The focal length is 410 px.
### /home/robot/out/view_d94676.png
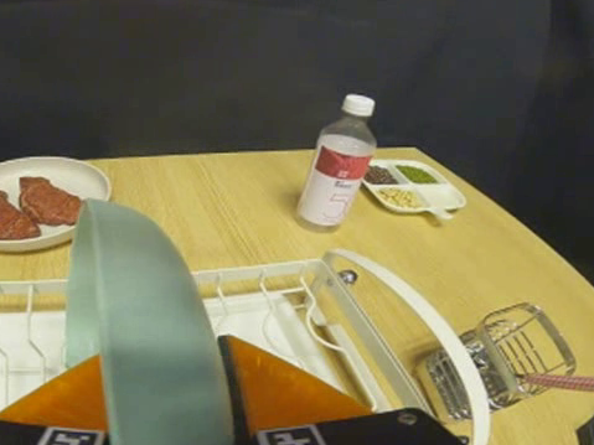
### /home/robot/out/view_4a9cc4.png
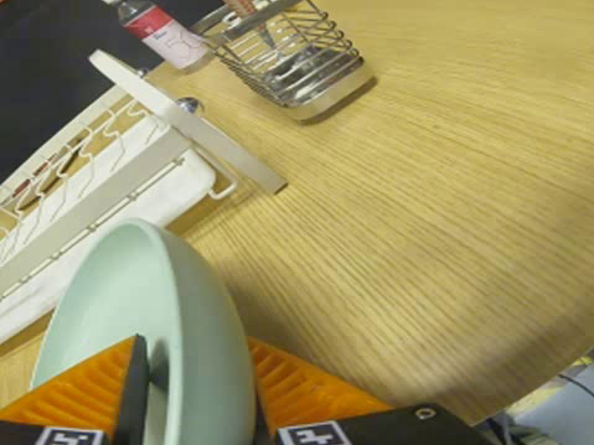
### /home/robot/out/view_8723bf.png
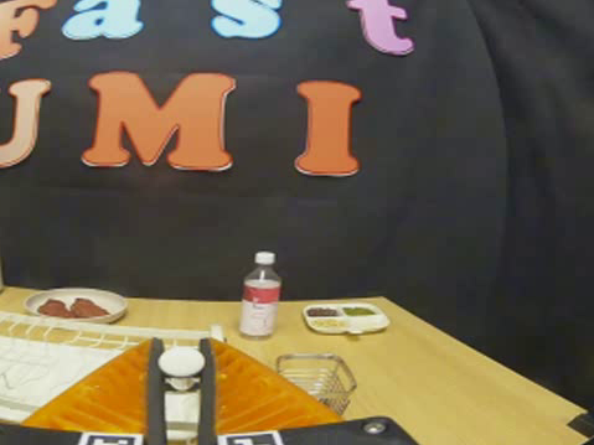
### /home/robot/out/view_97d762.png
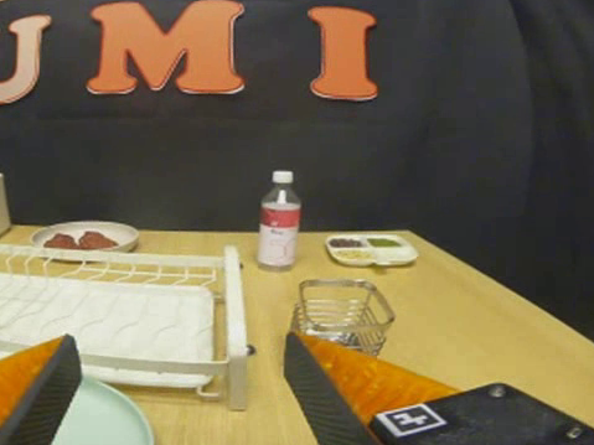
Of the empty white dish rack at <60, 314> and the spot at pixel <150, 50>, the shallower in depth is the empty white dish rack at <60, 314>.
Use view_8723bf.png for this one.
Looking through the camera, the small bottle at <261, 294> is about 64.1 centimetres away.
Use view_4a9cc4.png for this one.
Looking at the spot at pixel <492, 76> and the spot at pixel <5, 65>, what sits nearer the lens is the spot at pixel <492, 76>.
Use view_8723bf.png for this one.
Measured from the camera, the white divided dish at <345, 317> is 78.5 centimetres away.
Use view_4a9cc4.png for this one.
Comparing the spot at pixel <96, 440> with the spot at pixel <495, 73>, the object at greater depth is the spot at pixel <495, 73>.
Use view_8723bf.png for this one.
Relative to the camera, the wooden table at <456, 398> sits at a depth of 45.9 centimetres.
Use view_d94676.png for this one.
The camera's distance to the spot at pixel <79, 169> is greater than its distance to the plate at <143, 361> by 35.6 centimetres.
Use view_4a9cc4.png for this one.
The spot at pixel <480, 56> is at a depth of 22.7 centimetres.
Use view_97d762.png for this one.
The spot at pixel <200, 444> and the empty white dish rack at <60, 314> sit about 25.1 centimetres from each other.
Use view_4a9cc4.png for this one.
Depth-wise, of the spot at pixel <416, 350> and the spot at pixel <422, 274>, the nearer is the spot at pixel <416, 350>.
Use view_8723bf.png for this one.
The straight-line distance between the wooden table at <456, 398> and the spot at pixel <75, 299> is 71.9 centimetres.
